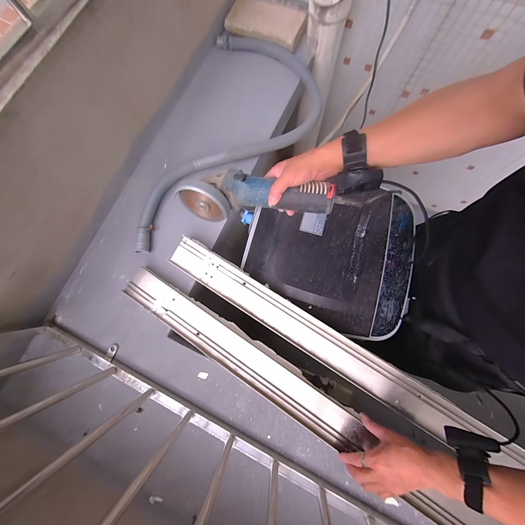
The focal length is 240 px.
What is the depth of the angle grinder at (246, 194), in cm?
44.5
